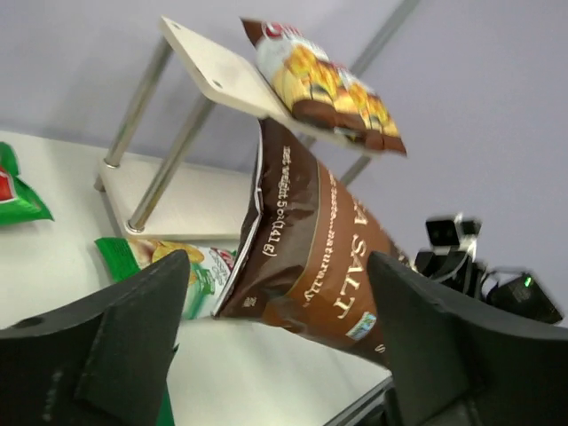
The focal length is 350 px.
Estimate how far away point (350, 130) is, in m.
0.627
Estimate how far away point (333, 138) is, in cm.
63.6
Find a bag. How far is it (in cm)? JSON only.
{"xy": [324, 97], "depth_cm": 57.1}
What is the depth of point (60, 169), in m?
0.661
